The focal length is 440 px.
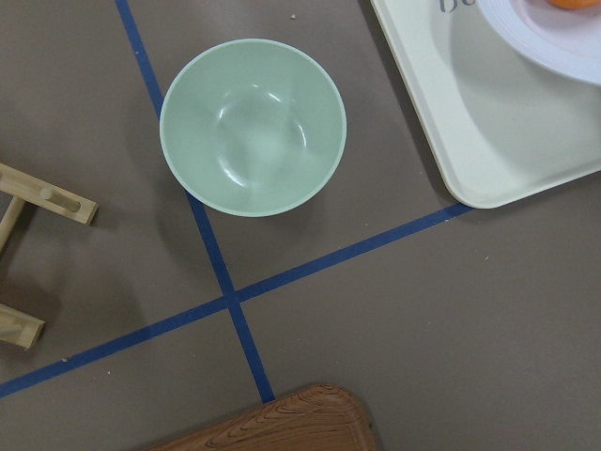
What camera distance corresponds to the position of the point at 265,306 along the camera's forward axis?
352mm

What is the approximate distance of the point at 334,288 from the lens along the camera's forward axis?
35.6cm

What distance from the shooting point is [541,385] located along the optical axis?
351 mm

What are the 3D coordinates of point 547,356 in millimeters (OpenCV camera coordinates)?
(202, 106, 355)

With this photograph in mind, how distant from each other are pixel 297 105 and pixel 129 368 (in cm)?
24.7

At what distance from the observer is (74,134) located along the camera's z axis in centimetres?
36.4

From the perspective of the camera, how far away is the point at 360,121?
37.6cm

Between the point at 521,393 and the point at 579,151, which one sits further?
the point at 579,151

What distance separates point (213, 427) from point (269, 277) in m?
0.12

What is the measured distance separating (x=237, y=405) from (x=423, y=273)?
0.600 ft

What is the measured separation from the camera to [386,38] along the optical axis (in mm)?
384

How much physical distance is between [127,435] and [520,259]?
346 millimetres

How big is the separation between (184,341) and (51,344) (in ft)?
0.34

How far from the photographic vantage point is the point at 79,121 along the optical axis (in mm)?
366

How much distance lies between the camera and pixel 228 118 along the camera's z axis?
0.36m

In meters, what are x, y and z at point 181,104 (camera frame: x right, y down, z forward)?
(-0.089, -0.091, 0.325)

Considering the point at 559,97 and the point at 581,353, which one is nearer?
the point at 581,353

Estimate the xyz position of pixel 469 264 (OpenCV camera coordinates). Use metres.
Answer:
(0.140, 0.031, 0.363)

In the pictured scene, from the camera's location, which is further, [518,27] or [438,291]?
[518,27]

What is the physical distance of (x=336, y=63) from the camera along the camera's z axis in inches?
15.07

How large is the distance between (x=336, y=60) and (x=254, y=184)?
13.5cm
